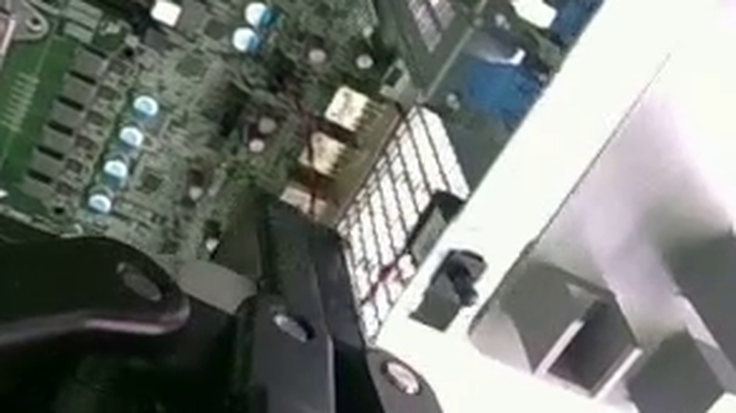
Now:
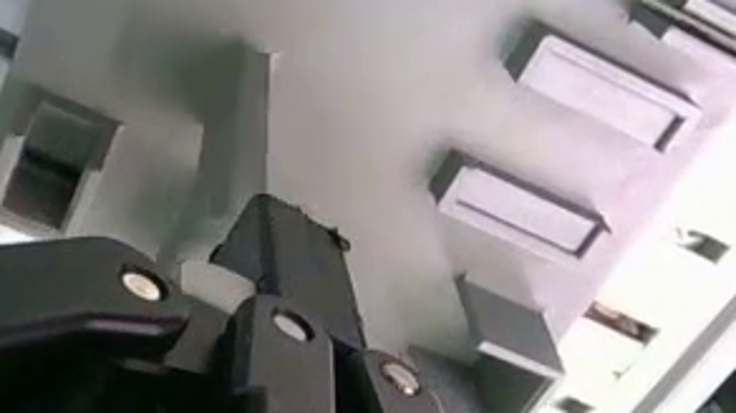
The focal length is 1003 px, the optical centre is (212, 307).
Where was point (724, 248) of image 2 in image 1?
out of view
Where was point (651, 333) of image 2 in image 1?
out of view
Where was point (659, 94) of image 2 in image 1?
out of view
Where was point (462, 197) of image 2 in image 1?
out of view
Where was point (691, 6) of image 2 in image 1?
out of view
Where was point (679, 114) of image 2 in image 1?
out of view
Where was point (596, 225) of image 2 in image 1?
out of view
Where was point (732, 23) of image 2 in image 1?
out of view
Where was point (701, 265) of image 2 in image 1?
out of view
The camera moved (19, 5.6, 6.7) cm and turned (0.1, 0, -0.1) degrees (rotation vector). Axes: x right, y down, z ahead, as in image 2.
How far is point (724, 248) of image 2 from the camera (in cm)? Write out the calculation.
Same point in image 1: out of view, so can't triangulate
Depth ≈ 35.4 cm
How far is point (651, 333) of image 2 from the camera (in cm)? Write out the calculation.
Same point in image 1: out of view, so can't triangulate
Depth ≈ 37.3 cm
